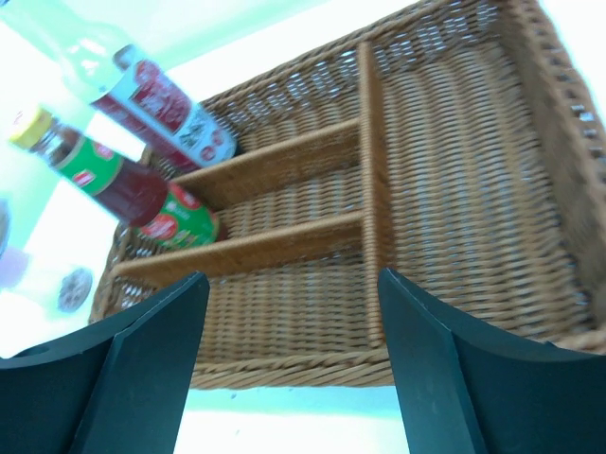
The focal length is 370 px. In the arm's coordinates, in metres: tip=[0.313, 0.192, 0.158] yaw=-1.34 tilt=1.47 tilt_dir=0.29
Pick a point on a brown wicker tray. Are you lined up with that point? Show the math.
Brown wicker tray: at (428, 146)
Spot straight below the gripper: (365, 330)
Error right in the picture ~ 0.052 m
Error up in the picture ~ 0.155 m
Picture right, in the arm's axes = (cos(yaw), sin(yaw)) = (cos(-1.34), sin(-1.34)) = (0.229, -0.973)
Picture up, in the arm's axes = (-sin(yaw), cos(yaw)) = (0.973, 0.229)
Move = error right * picture right + error up * picture up = 0.052 * (0.229, -0.973) + 0.155 * (0.973, 0.229) = (0.163, -0.015) m
Target = tip + move = (0.313, 0.192) + (0.163, -0.015) = (0.476, 0.177) m
Length of the move = sqrt(0.163**2 + (-0.015)**2) = 0.164 m
Lined up (within 0.02 m)? 0.164 >= 0.02, so no
